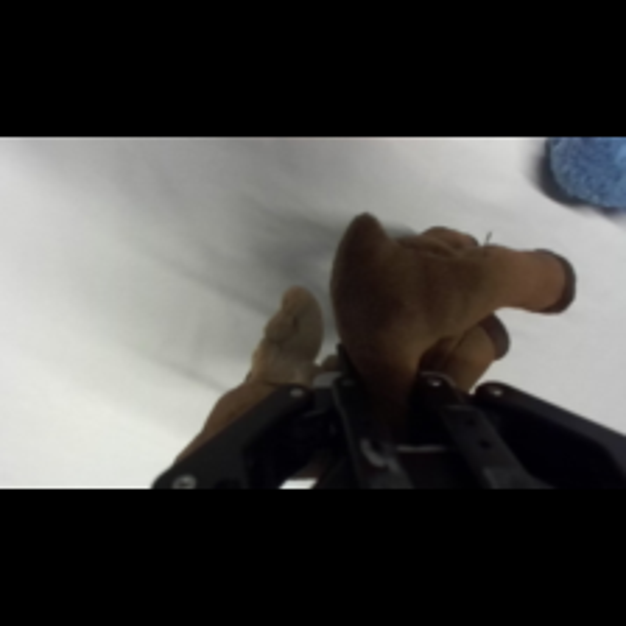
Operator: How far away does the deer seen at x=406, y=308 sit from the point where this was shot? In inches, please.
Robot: around 4.9 inches
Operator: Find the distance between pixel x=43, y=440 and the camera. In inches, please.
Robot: around 11.5 inches
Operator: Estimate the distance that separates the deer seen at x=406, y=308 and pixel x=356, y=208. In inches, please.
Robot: around 5.8 inches
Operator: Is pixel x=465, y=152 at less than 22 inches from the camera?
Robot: yes
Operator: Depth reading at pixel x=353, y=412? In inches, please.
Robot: around 3.8 inches
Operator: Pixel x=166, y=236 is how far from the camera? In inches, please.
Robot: around 10.0 inches
